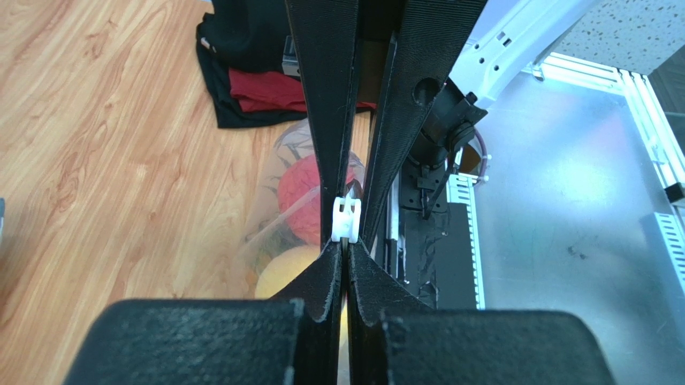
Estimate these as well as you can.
Q: How far away does the spot at (x=555, y=280) sit from the point where this was shot? [inches] Answer in a sentence.
A: The spot at (x=555, y=280) sits about 19.1 inches away.
Q: What's the as-the-crow-flies distance from the slider at (x=344, y=218) to the spot at (x=94, y=95)? [inches] Answer in a sentence.
A: It's about 20.2 inches.
Q: in the picture how much farther away the spot at (x=581, y=151) is than the slider at (x=344, y=218)
[inches] Tell me briefly.
A: Close to 19.3 inches.
Q: how far behind the spot at (x=21, y=139), depth-wise, is the spot at (x=545, y=197)? [inches] Tell me briefly.
A: Around 4.9 inches, I think.
